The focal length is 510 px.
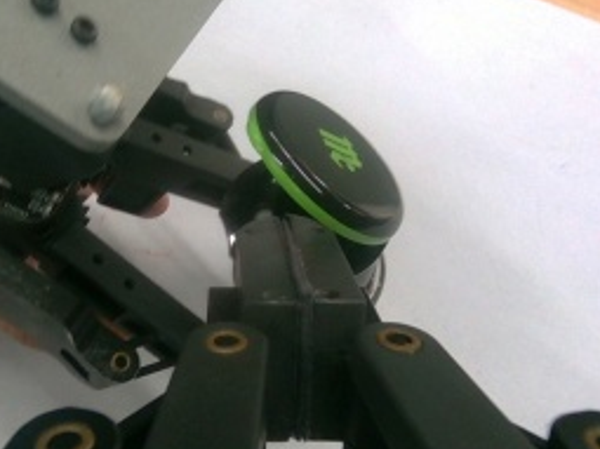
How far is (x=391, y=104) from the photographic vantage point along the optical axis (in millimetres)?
286

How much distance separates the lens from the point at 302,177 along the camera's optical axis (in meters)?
0.106

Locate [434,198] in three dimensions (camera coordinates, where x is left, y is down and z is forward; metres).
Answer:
(-0.062, -0.012, 0.250)

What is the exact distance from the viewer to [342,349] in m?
0.077

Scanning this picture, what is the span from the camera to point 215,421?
54mm

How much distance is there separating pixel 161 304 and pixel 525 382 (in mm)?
146

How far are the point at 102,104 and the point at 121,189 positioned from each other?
92mm

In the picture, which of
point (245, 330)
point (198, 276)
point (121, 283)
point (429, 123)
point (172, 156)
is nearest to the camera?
point (245, 330)

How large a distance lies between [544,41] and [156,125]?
25.2cm

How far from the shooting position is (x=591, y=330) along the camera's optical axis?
0.212 m

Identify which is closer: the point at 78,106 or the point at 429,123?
the point at 78,106

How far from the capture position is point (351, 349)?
0.239ft

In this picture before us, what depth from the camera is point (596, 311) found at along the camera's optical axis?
0.216 meters

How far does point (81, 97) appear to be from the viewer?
7.4 cm

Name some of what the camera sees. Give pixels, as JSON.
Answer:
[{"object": "glossy black lid", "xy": [325, 165]}]

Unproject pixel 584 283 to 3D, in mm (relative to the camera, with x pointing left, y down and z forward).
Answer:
(-114, 24, 223)

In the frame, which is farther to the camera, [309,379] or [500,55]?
[500,55]

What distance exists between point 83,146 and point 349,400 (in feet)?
0.184
